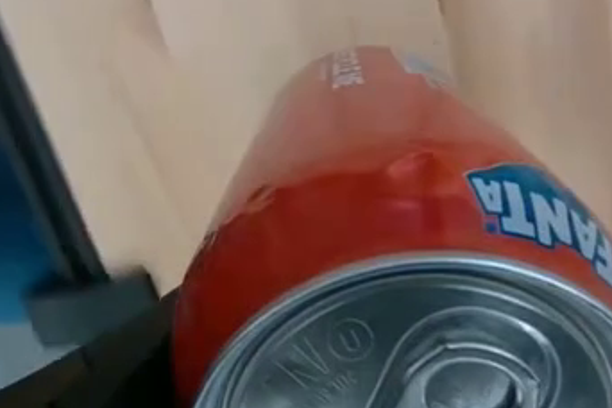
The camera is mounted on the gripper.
To bring the red Fanta can seen at (408, 287) to the horizontal middle of the image, push it to the left.
Considering only the image's vertical axis, the way the orange can seen at (380, 174) lies from the red Fanta can seen at (408, 287) is up.
